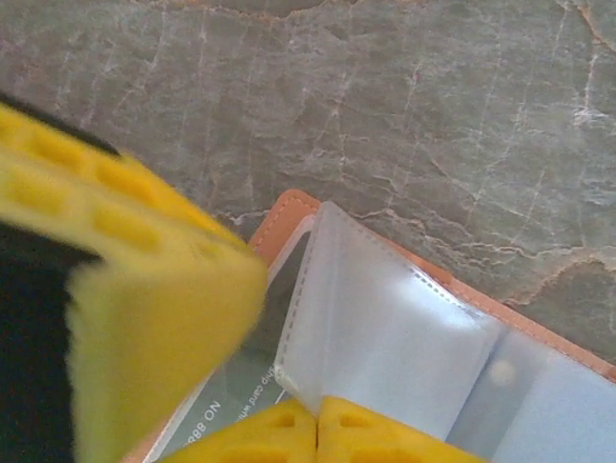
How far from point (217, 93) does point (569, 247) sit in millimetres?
126

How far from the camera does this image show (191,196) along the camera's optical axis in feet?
0.538

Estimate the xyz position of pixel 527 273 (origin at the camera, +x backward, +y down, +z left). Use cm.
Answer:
(-12.6, 1.1, -6.0)

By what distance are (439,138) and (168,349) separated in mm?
107

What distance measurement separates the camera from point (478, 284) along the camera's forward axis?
0.129m

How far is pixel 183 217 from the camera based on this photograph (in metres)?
0.087

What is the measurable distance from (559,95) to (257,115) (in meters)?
0.096

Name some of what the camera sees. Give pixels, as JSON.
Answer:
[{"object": "clear sleeve page", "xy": [376, 320]}]

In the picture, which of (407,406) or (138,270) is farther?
(407,406)

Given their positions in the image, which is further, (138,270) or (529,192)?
(529,192)

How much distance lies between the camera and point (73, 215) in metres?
0.066

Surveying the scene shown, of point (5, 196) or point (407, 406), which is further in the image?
point (407, 406)

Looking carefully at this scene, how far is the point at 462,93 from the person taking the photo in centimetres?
14.5

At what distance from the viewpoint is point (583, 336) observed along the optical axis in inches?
4.66

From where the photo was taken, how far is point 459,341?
12.3cm

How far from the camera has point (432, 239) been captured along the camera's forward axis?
0.136 metres

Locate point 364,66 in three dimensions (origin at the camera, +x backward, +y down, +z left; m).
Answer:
(-0.158, -0.055, -0.019)

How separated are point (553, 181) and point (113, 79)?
0.163 meters
